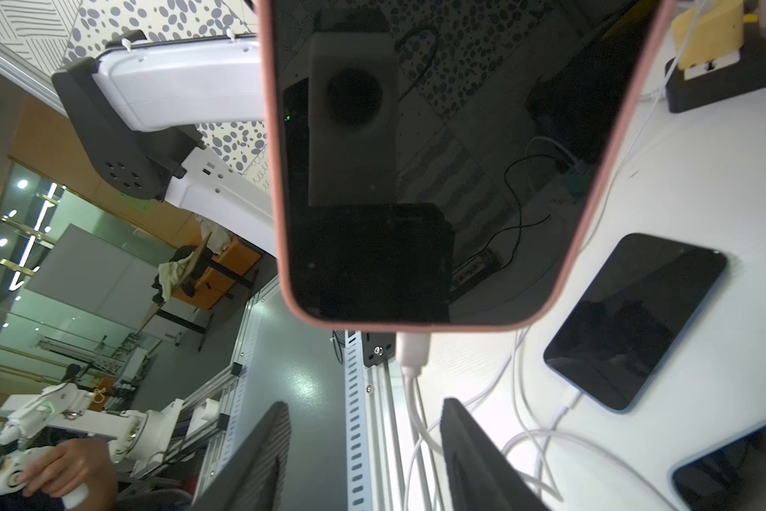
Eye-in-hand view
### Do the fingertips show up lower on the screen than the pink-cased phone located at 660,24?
yes

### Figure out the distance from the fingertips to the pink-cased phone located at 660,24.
approx 112 millimeters

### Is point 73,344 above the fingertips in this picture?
yes

